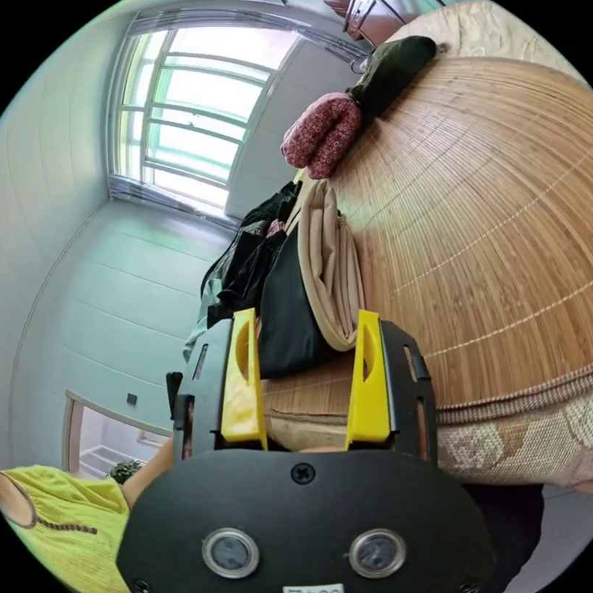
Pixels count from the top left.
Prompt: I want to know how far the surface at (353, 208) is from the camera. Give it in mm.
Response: 331 mm

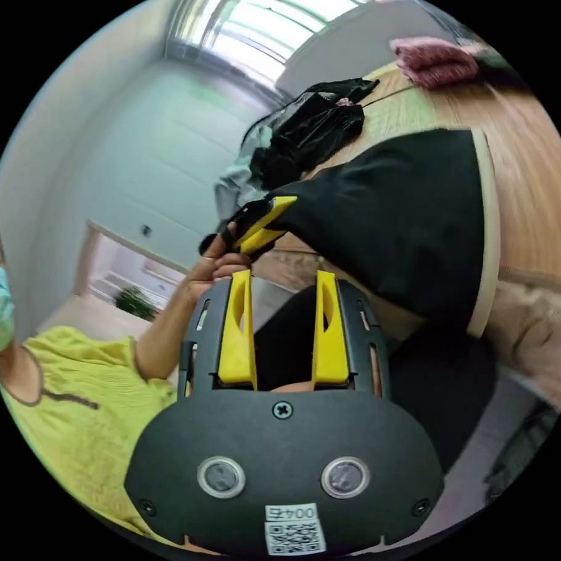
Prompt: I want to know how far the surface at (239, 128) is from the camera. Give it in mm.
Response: 1650 mm

